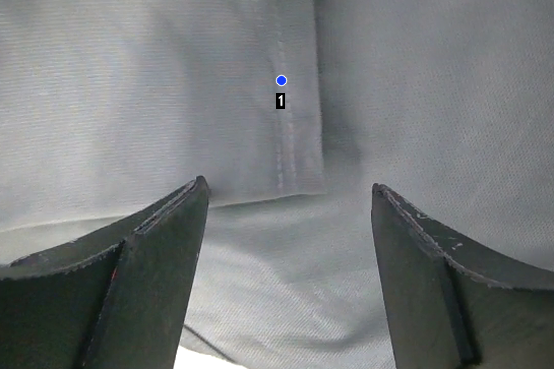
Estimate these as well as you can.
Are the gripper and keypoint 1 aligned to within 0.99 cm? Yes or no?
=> no
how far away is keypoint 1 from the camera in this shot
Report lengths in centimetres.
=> 15.3 cm
